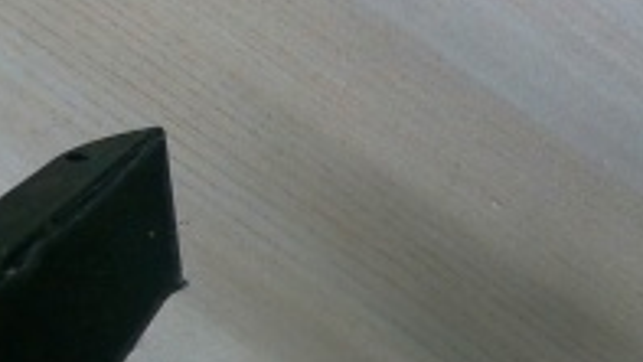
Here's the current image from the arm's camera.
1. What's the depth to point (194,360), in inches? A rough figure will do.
~6in
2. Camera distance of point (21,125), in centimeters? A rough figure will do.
~15cm
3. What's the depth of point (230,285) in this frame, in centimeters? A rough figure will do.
~14cm
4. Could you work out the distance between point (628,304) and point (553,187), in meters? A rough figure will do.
~0.03m
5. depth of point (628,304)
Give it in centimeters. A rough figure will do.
~13cm
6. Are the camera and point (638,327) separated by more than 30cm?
no
